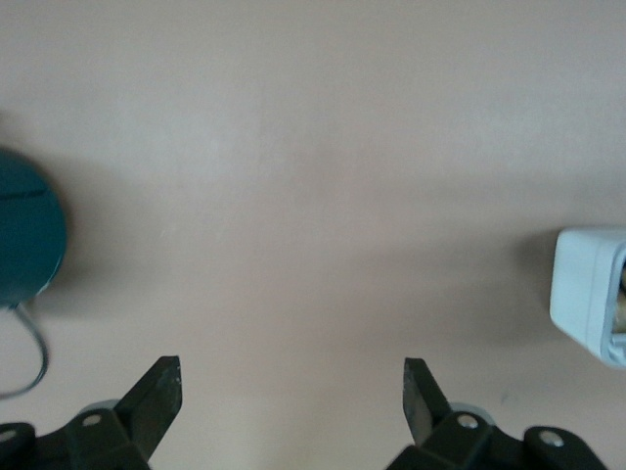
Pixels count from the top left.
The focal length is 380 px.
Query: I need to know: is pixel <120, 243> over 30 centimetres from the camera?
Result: Yes.
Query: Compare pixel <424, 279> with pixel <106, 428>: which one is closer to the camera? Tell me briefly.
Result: That would be pixel <106, 428>.
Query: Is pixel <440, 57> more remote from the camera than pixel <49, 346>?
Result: No.
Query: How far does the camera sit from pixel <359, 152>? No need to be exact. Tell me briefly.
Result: The depth is 51 centimetres.
